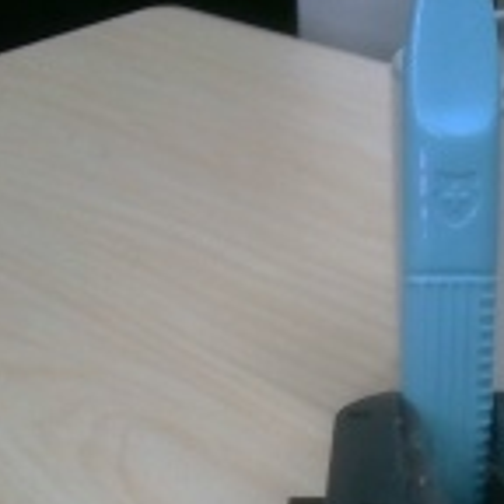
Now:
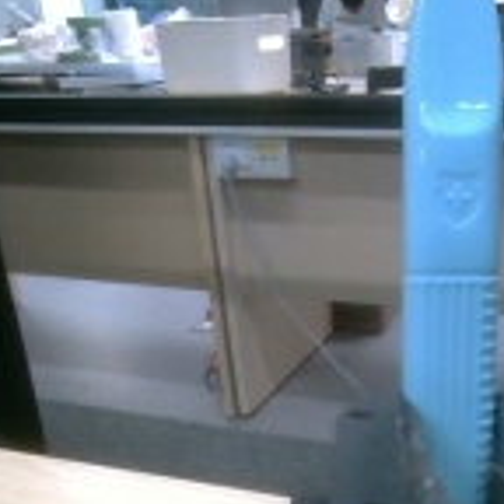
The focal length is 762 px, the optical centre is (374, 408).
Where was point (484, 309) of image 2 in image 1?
moved
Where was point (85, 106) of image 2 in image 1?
out of view
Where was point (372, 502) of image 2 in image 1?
on the gripper
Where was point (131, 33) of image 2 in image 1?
out of view
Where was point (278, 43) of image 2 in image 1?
out of view
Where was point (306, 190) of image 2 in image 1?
out of view
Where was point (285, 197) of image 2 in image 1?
out of view
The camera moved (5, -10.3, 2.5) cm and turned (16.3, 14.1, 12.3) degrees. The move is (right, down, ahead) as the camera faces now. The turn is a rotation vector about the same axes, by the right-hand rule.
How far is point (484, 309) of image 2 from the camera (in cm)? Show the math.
Same point in image 1: it moved, so can't triangulate
Depth ≈ 9.2 cm
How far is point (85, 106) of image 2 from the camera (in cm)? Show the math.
Same point in image 1: out of view, so can't triangulate
Depth ≈ 120.9 cm
